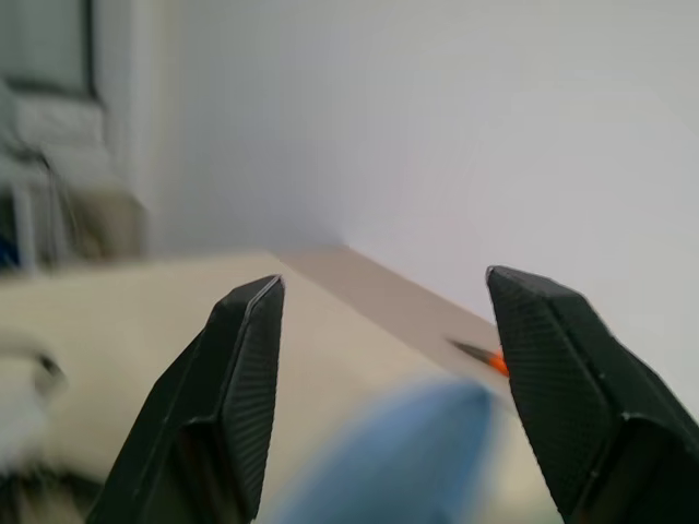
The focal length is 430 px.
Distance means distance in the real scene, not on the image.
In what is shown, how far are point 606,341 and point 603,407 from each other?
0.037 ft

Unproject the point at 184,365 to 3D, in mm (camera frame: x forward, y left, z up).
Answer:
(67, 25, -16)

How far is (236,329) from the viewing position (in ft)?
0.230

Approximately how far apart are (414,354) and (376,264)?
0.333 metres

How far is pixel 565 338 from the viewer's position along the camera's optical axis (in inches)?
2.63

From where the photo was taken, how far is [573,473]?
0.065m

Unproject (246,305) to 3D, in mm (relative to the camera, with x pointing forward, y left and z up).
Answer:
(75, 17, -8)

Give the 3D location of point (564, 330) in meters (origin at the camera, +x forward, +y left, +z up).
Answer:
(0.068, -0.035, -0.011)

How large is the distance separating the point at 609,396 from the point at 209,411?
0.055 m

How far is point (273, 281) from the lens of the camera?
91mm

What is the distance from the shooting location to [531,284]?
3.24 inches

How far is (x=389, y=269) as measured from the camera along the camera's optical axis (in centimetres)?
85.9

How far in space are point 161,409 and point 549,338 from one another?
0.199 ft

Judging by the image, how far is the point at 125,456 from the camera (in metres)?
0.057

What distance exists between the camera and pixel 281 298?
94 mm

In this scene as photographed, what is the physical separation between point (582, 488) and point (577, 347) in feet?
0.068

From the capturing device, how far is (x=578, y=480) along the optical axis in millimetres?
64
